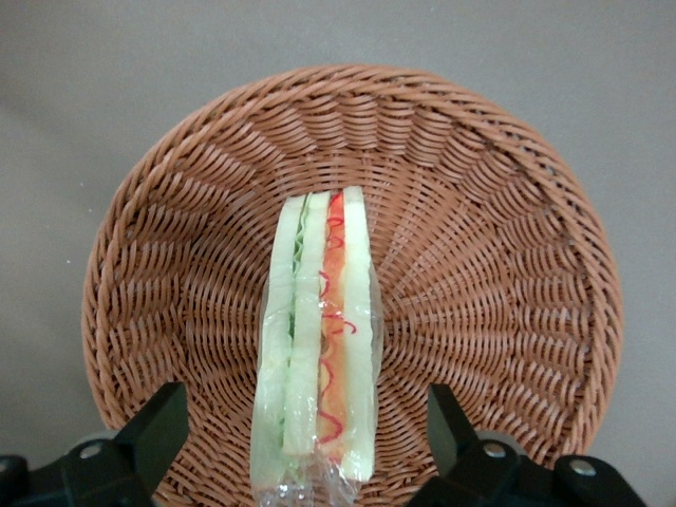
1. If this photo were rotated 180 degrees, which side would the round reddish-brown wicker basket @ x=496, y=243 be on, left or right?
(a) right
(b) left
b
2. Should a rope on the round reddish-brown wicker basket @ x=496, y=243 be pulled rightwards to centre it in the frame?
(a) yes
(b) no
b
